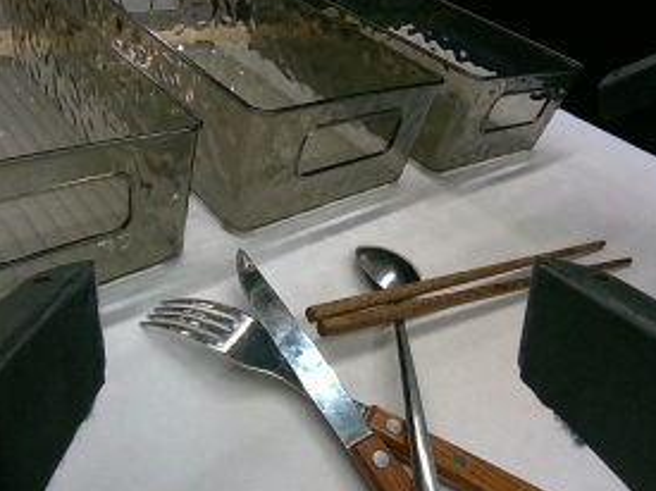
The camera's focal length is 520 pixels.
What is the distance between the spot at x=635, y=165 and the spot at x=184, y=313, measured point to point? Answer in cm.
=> 46.4
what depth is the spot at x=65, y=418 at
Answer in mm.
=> 75
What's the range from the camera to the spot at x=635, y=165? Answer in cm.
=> 51.3
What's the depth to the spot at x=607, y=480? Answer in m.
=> 0.228
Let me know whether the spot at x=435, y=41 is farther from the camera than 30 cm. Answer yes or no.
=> yes
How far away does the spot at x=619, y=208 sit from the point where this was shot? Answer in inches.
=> 17.2
